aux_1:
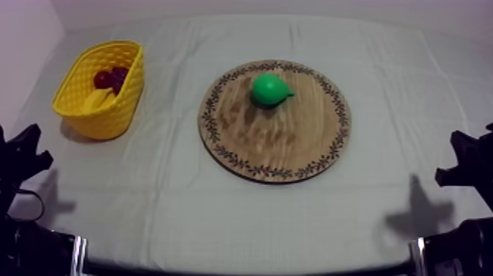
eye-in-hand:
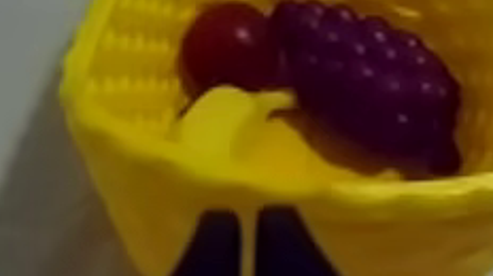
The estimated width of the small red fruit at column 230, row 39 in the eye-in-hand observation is 4.7 cm.
